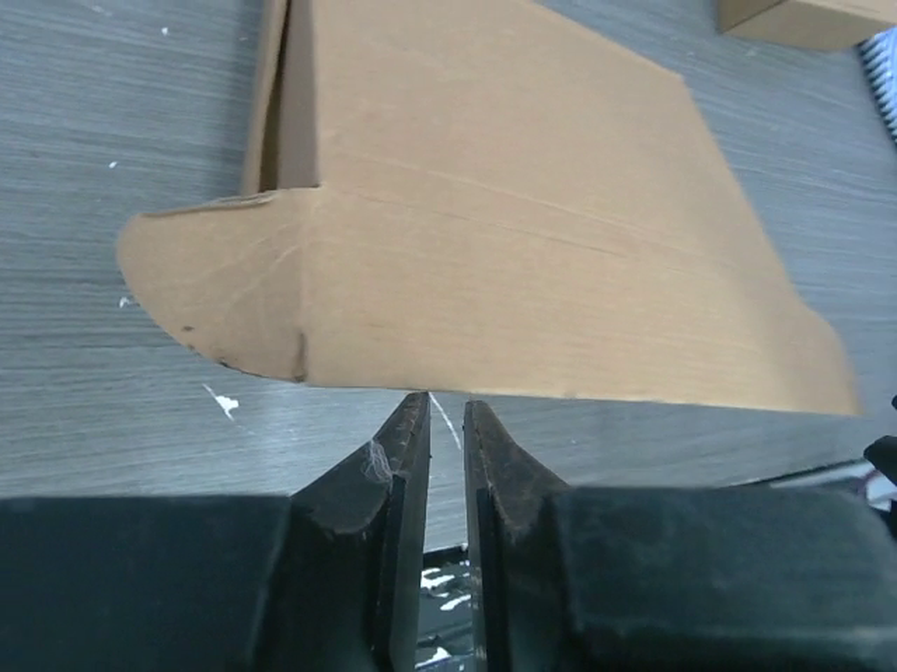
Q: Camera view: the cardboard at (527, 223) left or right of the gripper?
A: right
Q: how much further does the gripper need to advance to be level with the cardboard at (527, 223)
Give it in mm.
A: 81
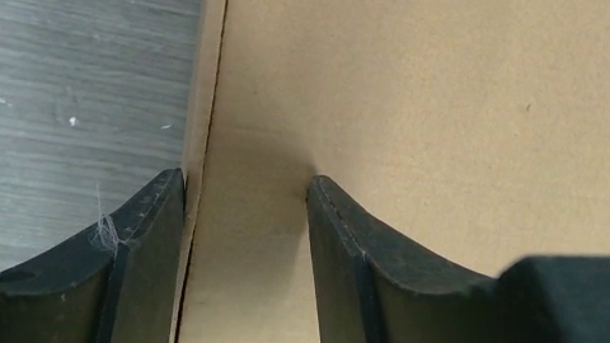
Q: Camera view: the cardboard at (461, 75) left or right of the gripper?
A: right
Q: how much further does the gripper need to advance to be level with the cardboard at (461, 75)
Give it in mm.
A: 27
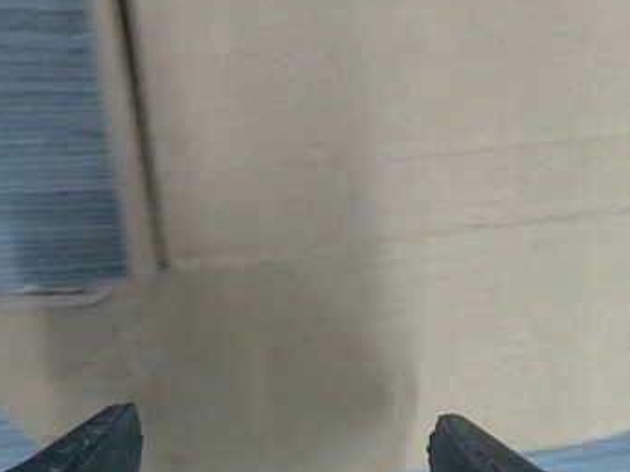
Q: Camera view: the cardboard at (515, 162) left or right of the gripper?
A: right
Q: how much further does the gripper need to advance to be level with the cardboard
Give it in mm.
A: 51
